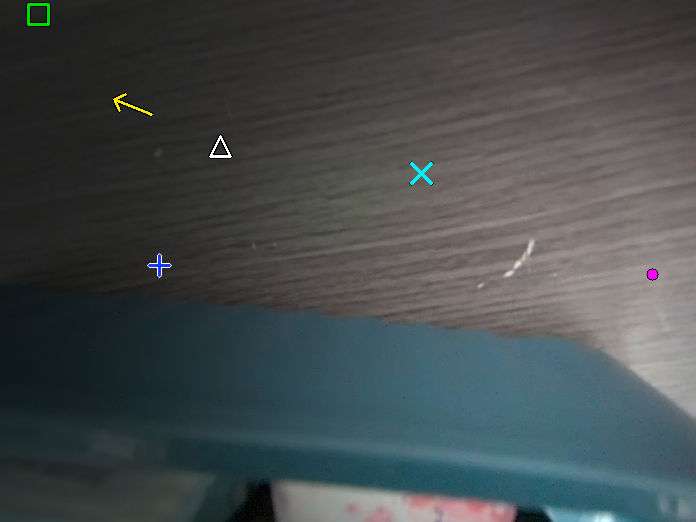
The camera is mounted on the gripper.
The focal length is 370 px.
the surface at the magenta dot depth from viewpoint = 8.7 cm
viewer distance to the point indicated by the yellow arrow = 10.5 cm
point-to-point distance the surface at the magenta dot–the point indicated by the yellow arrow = 14.8 cm
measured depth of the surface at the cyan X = 9.3 cm
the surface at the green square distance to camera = 10.3 cm
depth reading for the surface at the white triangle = 10.2 cm
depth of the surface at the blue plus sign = 11.5 cm
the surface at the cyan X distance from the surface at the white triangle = 5.3 cm
